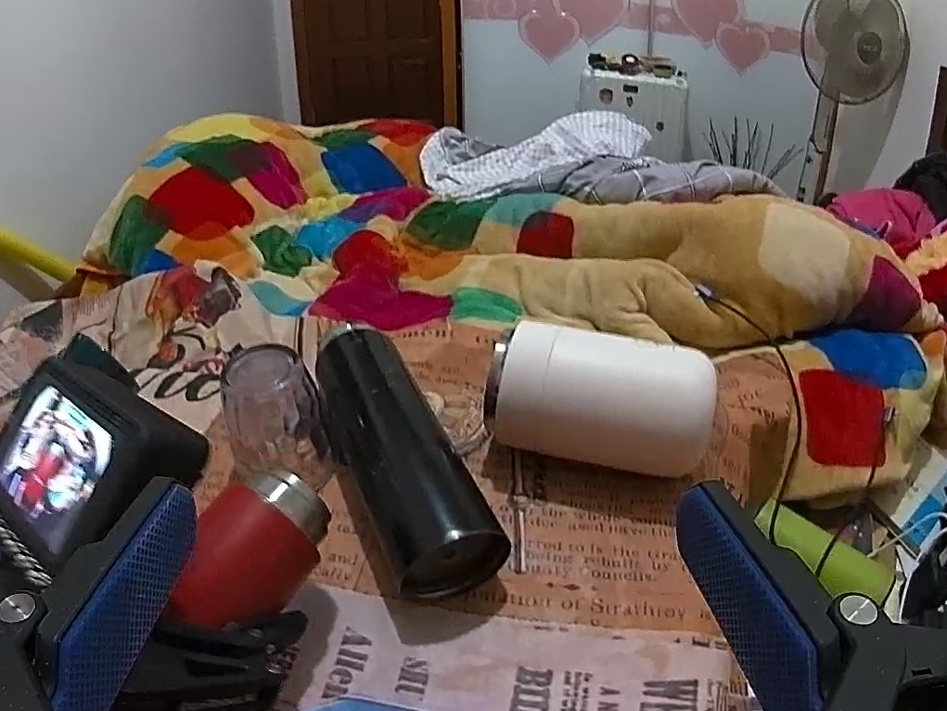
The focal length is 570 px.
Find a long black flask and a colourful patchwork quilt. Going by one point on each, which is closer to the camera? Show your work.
Long black flask: pixel (441, 535), depth ≈ 26.0 cm
Colourful patchwork quilt: pixel (327, 221), depth ≈ 93.0 cm
Compare the depths: 26.0 < 93.0
Closer: long black flask
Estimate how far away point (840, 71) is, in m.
1.237
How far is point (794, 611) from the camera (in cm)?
6.9
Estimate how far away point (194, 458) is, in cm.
15.6
